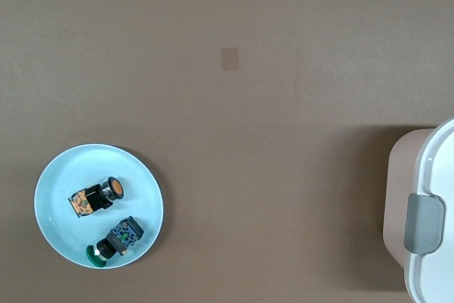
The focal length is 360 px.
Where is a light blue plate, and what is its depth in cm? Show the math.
Position in the image: (84, 165)
Endpoints: (34, 206), (162, 206)
Size in the image = 162 − 34 = 128 px
Actual size ≈ 18.4 cm
Depth = focal length × actual size / size in the image = 360 × 18.4 / 128 = 51.7 cm
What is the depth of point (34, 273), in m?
0.549
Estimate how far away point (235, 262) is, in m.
0.548
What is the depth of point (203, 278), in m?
0.552
